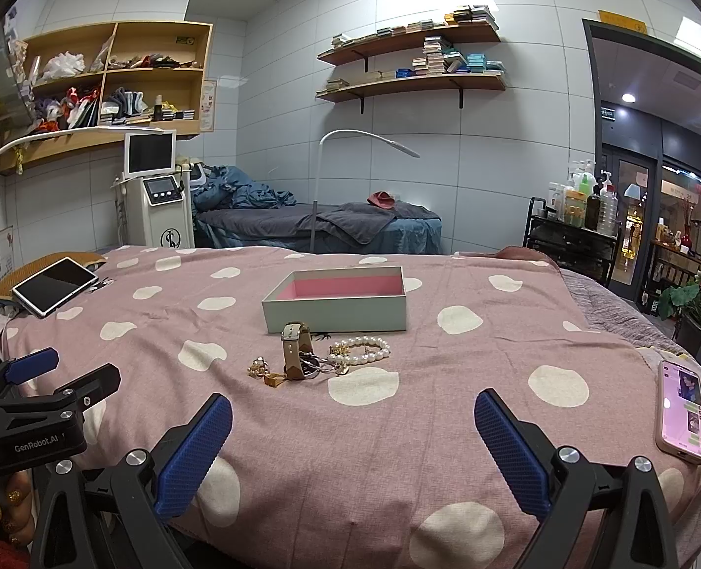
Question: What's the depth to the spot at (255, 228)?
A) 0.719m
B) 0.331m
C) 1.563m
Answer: C

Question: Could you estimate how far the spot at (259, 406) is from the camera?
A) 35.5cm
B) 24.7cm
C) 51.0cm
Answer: B

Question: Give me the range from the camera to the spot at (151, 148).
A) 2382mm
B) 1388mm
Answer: B

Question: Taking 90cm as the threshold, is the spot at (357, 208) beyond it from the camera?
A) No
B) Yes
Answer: B

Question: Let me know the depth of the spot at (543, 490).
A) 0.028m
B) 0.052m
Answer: B

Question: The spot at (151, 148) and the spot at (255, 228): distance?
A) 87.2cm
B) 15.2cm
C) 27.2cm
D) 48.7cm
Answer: A

